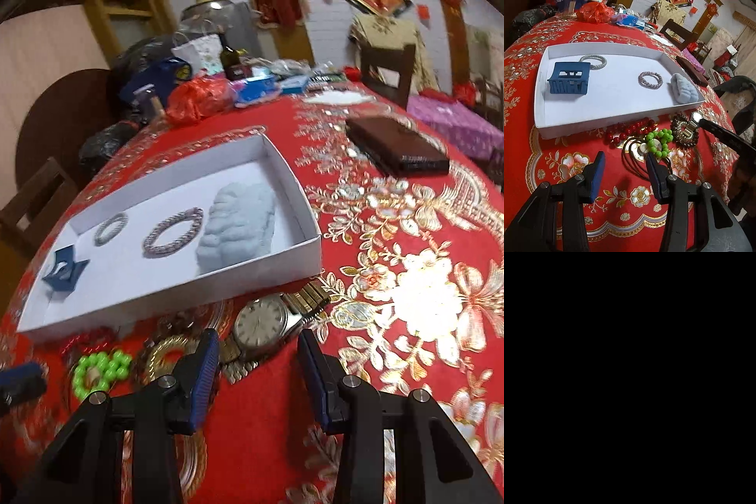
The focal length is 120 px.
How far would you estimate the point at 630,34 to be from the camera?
1.406 ft

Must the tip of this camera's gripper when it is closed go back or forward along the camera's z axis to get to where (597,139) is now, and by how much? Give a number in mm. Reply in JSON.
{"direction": "forward", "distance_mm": 21}

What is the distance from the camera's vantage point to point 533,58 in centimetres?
18.5

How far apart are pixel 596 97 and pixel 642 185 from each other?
0.477ft

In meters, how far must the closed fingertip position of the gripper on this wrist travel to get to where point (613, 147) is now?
0.029

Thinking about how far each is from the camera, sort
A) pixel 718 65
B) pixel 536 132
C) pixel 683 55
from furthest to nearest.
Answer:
pixel 718 65, pixel 683 55, pixel 536 132

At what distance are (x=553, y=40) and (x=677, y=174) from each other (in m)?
0.469

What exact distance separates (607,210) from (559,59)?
29.3cm

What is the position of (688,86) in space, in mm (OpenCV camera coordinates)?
(133, -89, 237)

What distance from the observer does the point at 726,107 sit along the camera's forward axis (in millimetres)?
1022

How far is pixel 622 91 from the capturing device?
0.206m

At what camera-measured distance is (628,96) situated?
0.205m

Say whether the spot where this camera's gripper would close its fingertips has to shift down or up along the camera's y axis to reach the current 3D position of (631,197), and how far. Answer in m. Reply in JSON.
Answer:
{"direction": "down", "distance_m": 0.051}

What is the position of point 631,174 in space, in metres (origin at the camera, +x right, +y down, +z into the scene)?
(0.002, 0.062, 0.143)

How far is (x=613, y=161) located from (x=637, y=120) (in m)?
0.070

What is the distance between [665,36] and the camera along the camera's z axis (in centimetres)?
76.2

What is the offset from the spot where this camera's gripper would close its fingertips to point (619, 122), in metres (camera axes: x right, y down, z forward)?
(-0.008, -0.040, 0.034)

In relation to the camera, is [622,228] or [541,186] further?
[622,228]

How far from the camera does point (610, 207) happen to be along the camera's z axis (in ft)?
0.372

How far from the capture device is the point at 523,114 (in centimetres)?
12.5

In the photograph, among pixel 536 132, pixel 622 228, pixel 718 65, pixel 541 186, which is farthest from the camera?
pixel 718 65

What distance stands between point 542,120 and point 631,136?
0.125 metres

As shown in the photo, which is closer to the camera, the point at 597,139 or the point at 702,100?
the point at 597,139

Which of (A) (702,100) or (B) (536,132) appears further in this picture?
(A) (702,100)

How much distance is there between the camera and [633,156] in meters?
0.155

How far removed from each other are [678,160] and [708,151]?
98 mm

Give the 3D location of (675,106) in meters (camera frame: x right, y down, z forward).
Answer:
(0.076, -0.033, 0.191)
